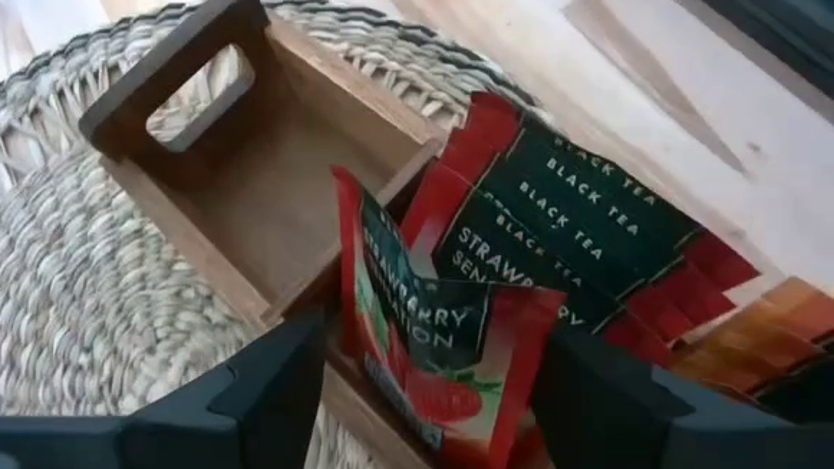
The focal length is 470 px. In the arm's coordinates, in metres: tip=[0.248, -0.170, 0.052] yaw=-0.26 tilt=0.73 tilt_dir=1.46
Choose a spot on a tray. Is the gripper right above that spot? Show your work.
Tray: pixel (228, 185)
Spot straight below the gripper: (429, 353)
Offset right in the image: about -0.076 m
Offset up in the image: about 0.066 m
Image right, in the arm's axes = (cos(yaw), sin(yaw)) = (cos(-0.26), sin(-0.26)) = (0.966, -0.257)
Image up, in the arm's axes = (-sin(yaw), cos(yaw)) = (0.257, 0.966)
Move = offset right * image right + offset up * image up = -0.076 * (0.966, -0.257) + 0.066 * (0.257, 0.966) = (-0.056, 0.083) m
Target = tip + move = (0.248, -0.170) + (-0.056, 0.083) = (0.192, -0.087) m
Distance to move = sqrt((-0.056)^2 + 0.083^2) = 0.100 m
Lined up (within 0.02 m)? 0.100 >= 0.02, so no
